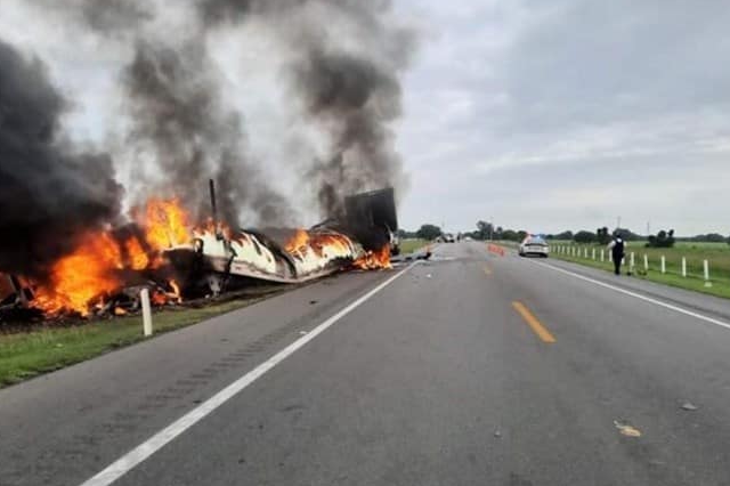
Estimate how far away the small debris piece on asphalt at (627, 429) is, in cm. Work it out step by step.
Opposite edges: (614, 425), (642, 434)
Physical span ≈ 21.2 cm
Apparent span = √((642 − 614)² + (434 − 425)²) = 29 px
Focal length ≈ 600 px
Distance = focal length × physical span ÷ apparent span = 600 × 21.2 ÷ 29 = 438.6 cm
